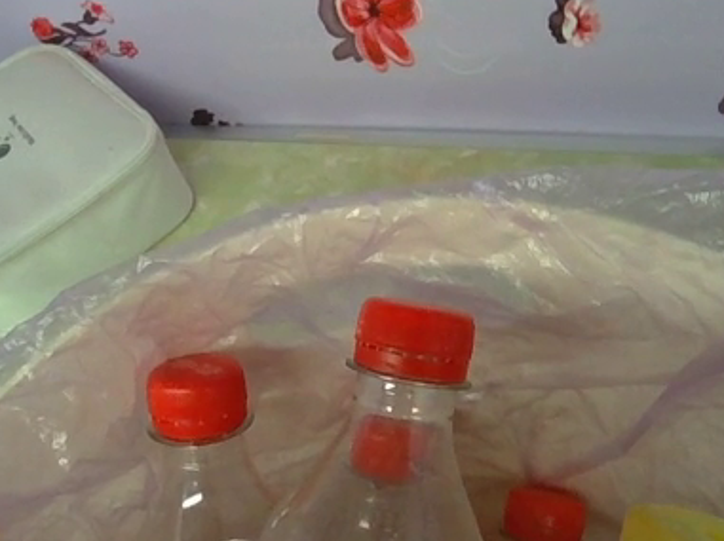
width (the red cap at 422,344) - 1.9 centimeters
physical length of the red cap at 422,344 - 3.0 centimeters
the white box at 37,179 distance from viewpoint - 60.7 centimeters
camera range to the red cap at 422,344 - 18.7 centimeters
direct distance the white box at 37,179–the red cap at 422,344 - 49.3 centimeters
